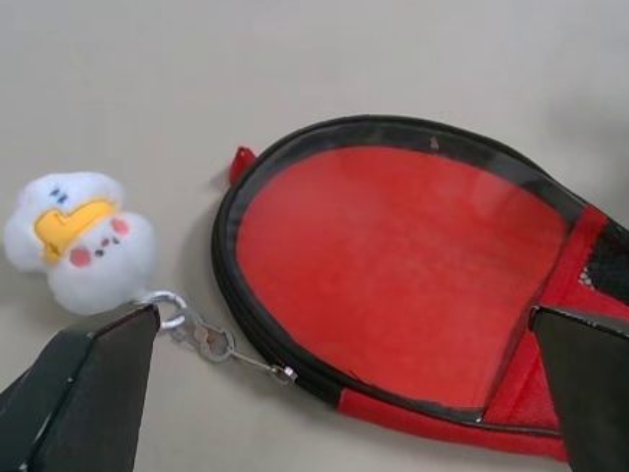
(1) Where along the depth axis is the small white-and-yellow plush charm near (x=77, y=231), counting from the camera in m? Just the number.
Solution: 0.200
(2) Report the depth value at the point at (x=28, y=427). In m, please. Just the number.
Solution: 0.060
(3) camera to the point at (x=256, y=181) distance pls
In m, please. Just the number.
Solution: 0.257
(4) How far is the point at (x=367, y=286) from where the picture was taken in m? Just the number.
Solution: 0.231
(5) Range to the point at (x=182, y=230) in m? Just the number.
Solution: 0.258
